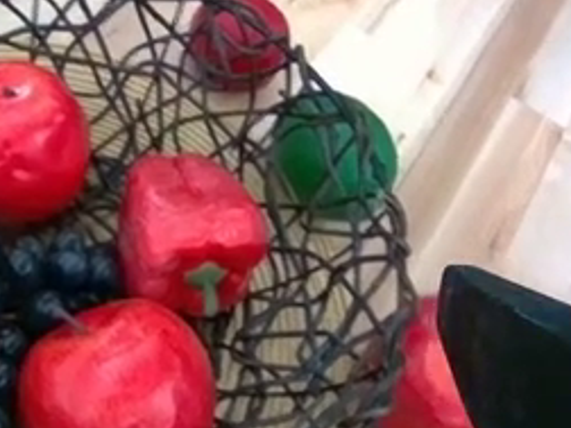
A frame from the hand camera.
distant one of the point at (341,21), the point at (381,148)	point at (341,21)
greater camera distance (the point at (408,12), the small red fruit near (241,35))	point at (408,12)
farther of the point at (325,98) and the point at (399,354)	point at (325,98)
